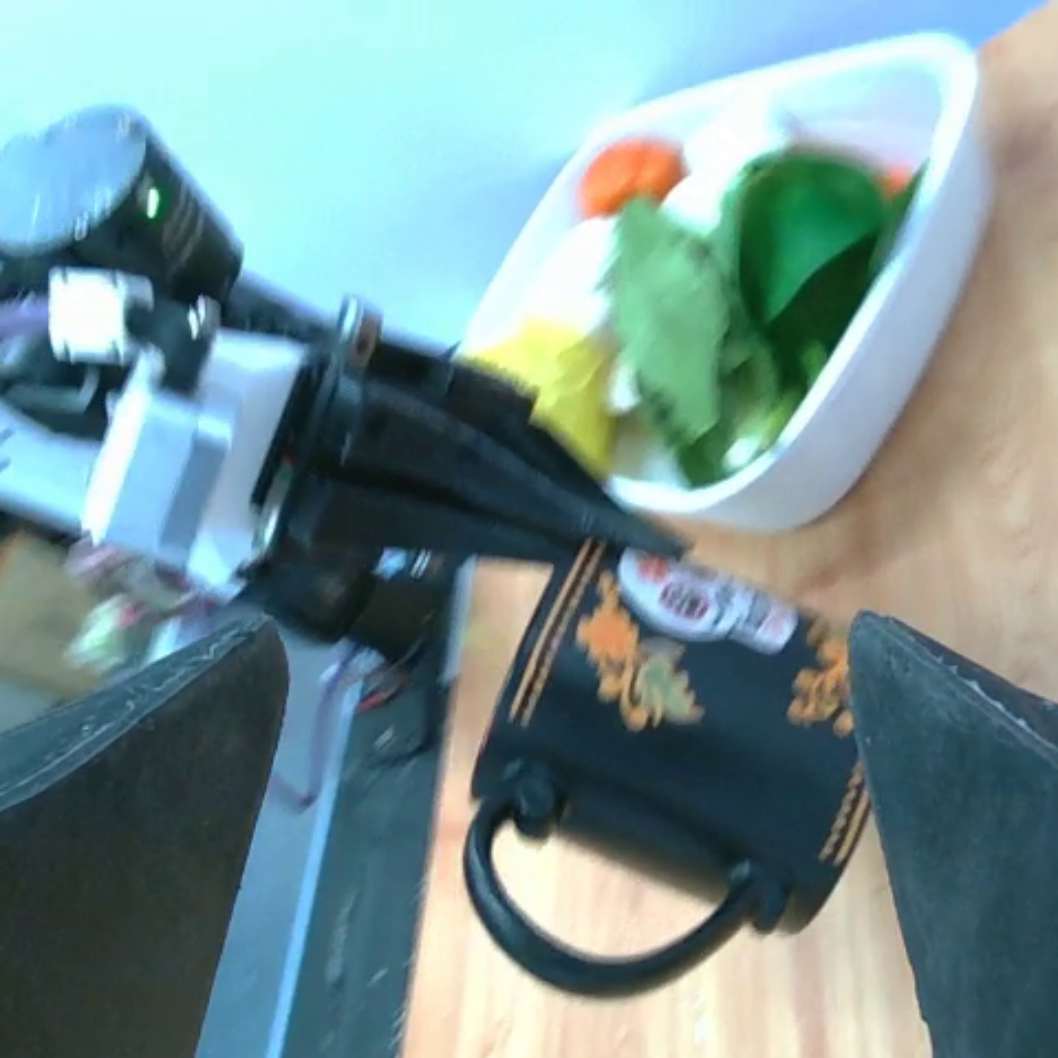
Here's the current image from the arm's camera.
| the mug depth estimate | 0.275 m. |
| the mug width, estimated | 0.109 m. |
